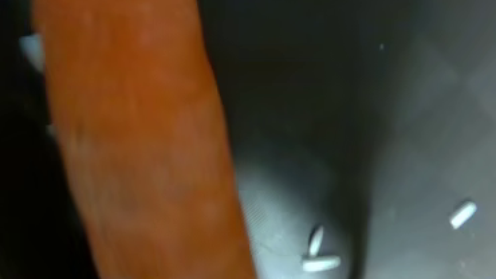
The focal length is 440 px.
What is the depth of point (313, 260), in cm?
9.0
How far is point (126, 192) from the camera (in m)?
0.061
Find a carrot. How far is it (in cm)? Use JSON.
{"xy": [133, 89], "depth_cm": 5.7}
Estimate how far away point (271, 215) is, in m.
0.082
